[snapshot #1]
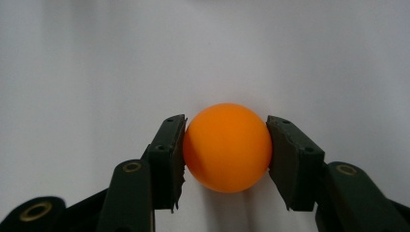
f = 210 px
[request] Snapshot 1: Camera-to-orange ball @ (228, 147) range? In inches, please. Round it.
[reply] 3 in
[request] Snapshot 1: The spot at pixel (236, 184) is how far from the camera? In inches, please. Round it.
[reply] 3 in
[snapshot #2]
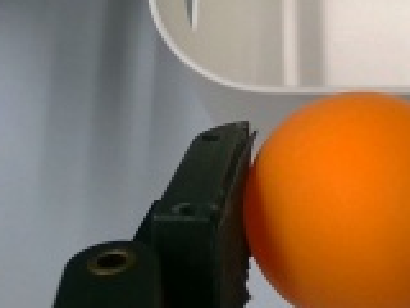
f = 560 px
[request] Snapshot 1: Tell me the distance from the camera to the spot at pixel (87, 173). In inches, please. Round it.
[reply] 5 in
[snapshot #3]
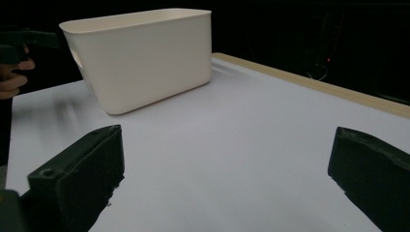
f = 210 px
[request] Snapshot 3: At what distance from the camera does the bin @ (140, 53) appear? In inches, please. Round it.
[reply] 14 in
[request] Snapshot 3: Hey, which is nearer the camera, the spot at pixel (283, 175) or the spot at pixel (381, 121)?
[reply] the spot at pixel (283, 175)
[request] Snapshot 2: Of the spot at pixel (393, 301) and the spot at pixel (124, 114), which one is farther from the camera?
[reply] the spot at pixel (124, 114)
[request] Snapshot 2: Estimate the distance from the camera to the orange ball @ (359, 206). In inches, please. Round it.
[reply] 3 in
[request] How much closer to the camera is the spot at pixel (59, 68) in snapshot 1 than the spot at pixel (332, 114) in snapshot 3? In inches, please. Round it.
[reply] 7 in
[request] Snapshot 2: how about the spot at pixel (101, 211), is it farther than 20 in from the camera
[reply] no
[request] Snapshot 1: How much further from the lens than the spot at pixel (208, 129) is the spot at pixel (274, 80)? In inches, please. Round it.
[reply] 2 in
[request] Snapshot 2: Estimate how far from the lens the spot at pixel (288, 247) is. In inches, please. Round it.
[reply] 3 in
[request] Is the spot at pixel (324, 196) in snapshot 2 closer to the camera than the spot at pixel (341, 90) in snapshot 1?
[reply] yes
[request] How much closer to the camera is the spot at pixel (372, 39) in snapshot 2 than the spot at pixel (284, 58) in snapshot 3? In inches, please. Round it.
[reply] 43 in
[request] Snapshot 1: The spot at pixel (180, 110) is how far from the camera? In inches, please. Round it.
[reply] 5 in
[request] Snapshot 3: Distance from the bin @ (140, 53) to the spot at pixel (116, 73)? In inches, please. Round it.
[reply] 2 in
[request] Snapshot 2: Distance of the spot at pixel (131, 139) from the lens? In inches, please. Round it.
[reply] 12 in
